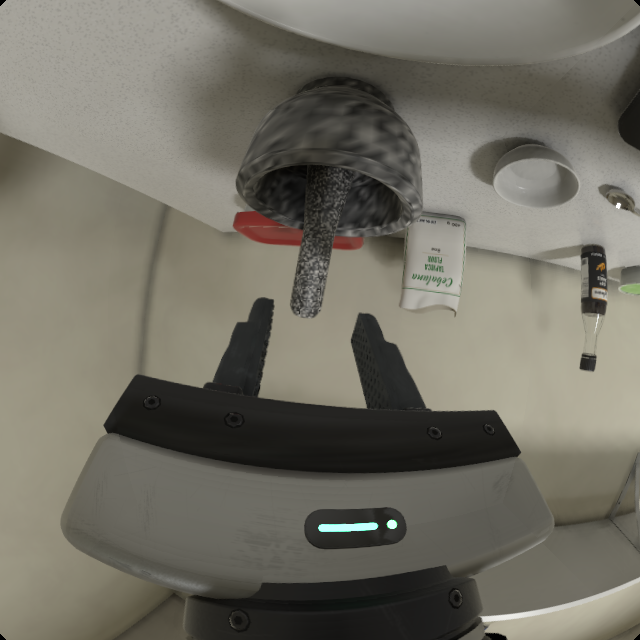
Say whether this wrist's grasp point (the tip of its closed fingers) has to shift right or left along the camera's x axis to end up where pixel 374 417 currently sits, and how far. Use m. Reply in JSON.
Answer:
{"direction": "right", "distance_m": 0.017}

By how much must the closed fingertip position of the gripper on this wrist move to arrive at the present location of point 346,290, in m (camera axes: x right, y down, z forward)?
(0.052, -0.055, 0.345)

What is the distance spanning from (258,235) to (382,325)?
26.1 cm

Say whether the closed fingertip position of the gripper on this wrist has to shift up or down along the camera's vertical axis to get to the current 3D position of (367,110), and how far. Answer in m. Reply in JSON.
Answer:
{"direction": "up", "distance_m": 0.115}

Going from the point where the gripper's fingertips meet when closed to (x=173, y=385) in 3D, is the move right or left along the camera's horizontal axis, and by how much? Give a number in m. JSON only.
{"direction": "left", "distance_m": 0.034}

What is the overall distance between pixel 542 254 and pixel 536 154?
0.32 metres

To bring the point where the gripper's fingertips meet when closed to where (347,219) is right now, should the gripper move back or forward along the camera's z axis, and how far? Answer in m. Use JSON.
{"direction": "forward", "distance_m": 0.070}

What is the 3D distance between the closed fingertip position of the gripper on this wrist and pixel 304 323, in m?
0.37

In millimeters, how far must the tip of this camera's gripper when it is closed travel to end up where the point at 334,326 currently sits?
350

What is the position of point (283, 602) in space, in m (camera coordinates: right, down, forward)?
(-0.005, 0.040, 0.023)

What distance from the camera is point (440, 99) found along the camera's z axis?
13.5 centimetres

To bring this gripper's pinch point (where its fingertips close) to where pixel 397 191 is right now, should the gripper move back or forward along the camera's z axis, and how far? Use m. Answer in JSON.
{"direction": "back", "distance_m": 0.020}

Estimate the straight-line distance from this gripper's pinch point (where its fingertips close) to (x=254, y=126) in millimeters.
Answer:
198

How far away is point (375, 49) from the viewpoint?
0.06m

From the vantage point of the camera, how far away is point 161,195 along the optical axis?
375 millimetres

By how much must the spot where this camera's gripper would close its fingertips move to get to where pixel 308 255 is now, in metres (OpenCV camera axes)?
(-0.006, -0.051, 0.056)

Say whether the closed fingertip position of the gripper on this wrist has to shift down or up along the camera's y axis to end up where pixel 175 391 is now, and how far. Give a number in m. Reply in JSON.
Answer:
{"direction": "down", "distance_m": 0.017}

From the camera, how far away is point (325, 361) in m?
0.50

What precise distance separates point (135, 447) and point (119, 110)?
0.970ft

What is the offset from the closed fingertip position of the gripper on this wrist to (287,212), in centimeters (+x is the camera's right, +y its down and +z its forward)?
(-2.4, -9.1, 6.1)
